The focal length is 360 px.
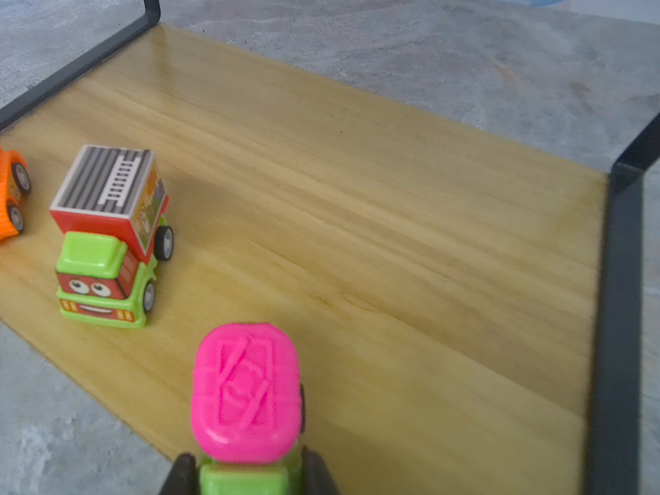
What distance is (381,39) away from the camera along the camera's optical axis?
28.1 cm

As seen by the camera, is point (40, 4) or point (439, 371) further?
point (40, 4)

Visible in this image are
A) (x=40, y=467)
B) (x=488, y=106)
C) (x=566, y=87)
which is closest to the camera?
(x=40, y=467)

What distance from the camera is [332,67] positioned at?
253 millimetres

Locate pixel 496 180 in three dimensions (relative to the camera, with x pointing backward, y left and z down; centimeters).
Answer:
(-19.1, -7.4, -2.8)

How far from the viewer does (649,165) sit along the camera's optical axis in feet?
0.641

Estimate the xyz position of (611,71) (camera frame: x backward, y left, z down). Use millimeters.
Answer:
(-285, -173, -104)

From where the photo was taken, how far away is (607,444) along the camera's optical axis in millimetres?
125

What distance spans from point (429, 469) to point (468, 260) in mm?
78

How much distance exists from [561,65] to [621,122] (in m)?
0.057

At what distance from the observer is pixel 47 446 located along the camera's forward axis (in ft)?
0.321

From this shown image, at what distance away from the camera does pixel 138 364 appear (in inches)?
4.29

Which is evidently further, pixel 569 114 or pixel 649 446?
pixel 569 114

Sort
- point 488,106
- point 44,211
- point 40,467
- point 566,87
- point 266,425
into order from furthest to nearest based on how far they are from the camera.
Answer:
point 566,87 > point 488,106 > point 44,211 > point 40,467 > point 266,425

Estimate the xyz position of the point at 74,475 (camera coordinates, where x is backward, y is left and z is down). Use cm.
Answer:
(-9.6, 8.0, 6.8)

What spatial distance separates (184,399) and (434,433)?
0.078m

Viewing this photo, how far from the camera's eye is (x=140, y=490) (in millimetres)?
98

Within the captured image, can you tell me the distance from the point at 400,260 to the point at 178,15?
25.5 centimetres

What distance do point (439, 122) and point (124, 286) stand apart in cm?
17.7

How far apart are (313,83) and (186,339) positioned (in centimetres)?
16.2

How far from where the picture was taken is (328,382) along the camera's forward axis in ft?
0.391

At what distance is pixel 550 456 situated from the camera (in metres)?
0.121

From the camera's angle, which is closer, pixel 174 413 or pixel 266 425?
pixel 266 425
